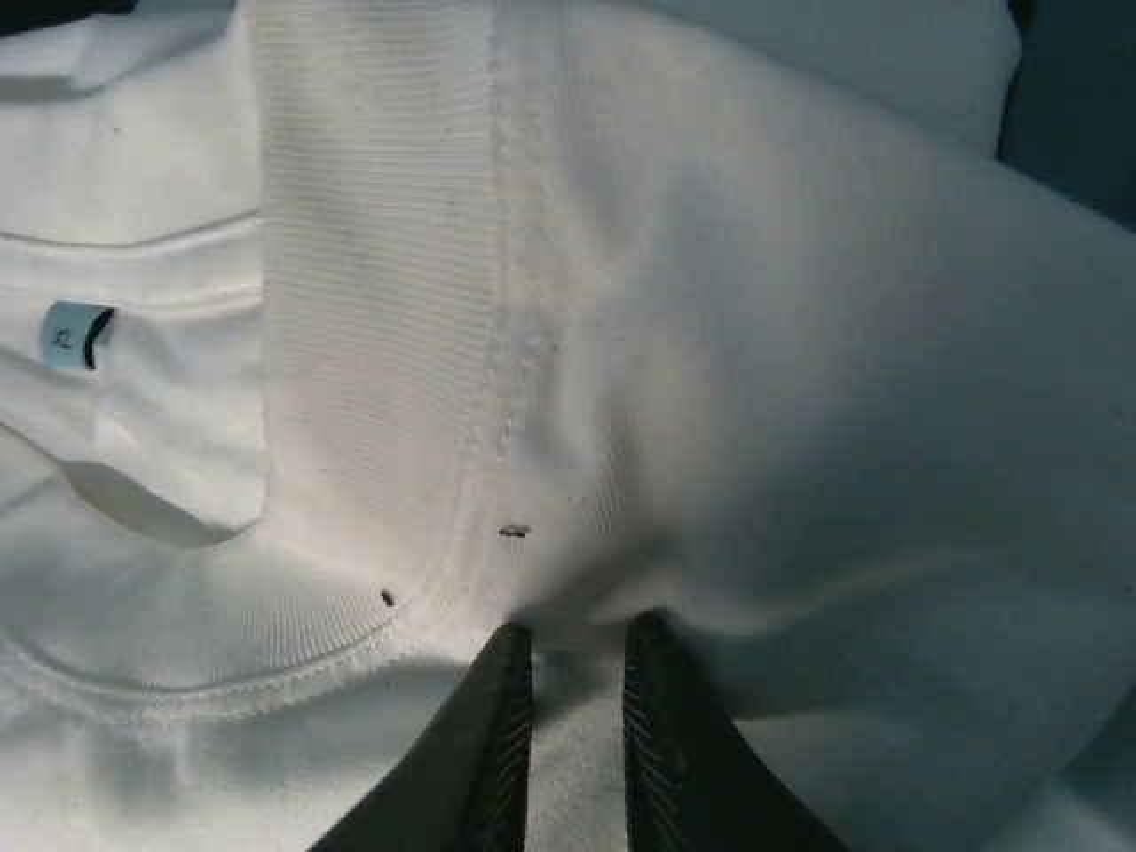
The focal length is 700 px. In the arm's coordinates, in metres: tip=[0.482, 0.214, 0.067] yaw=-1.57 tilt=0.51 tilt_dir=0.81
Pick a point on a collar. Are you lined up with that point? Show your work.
Collar: pixel (382, 355)
Where the gripper would land: (579, 658)
Error right in the picture ≈ -0.017 m
Error up in the picture ≈ 0.043 m
Picture right, in the arm's axes = (cos(yaw), sin(yaw)) = (cos(-1.57), sin(-1.57)) = (0.001, -1.000)
Picture up, in the arm's axes = (-sin(yaw), cos(yaw)) = (1.000, 0.001)
Move = error right × picture right + error up × picture up = -0.017 × (0.001, -1.000) + 0.043 × (1.000, 0.001) = (0.043, 0.017) m
New position = tip + move = (0.482, 0.214) + (0.043, 0.017) = (0.525, 0.231) m
Distance to move = √(0.043² + 0.017²) = 0.046 m
Lined up (within 0.02 m)? 0.046 ≥ 0.02, so no
